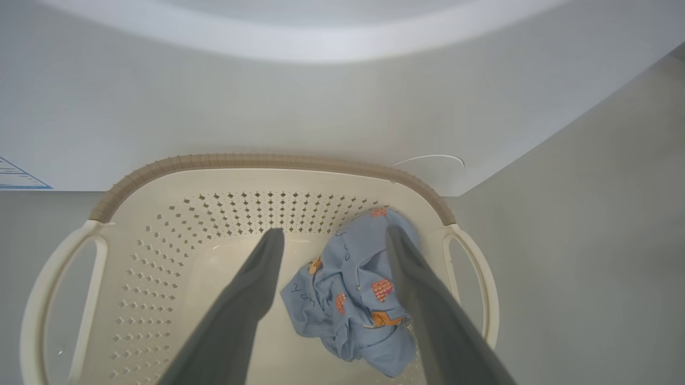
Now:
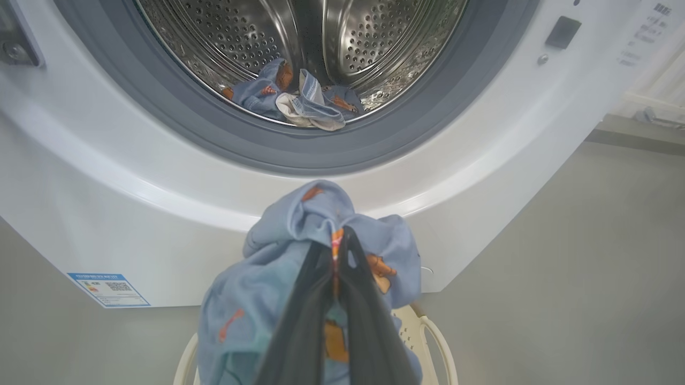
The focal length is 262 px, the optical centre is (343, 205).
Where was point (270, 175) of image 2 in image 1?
out of view
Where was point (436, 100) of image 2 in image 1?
out of view
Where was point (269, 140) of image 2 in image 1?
out of view
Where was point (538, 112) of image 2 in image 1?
out of view
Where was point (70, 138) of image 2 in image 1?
out of view
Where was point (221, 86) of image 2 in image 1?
out of view
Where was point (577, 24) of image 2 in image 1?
out of view
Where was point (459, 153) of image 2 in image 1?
out of view
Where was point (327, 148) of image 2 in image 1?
out of view
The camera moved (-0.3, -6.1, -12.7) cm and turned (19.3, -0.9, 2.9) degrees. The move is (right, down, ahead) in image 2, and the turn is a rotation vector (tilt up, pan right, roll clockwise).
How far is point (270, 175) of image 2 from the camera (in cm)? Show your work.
Same point in image 1: out of view, so can't triangulate
Depth by eye ~ 26.9 cm
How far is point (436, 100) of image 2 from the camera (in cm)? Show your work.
Same point in image 1: out of view, so can't triangulate
Depth by eye ~ 23.6 cm
